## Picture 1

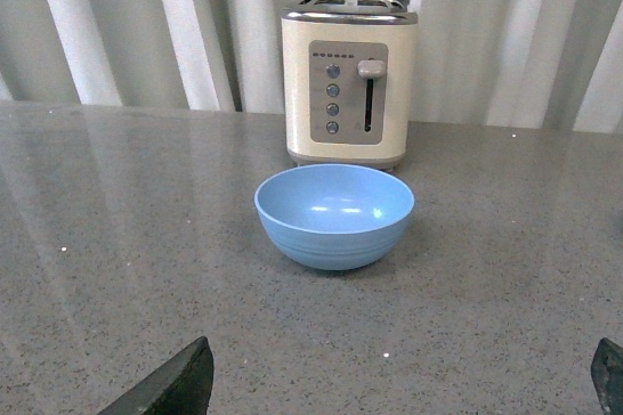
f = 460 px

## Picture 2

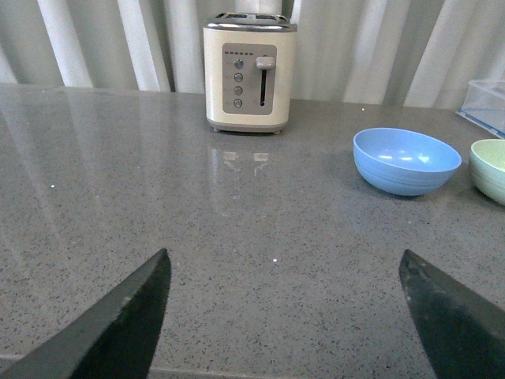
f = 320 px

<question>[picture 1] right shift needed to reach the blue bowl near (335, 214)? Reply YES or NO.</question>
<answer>NO</answer>
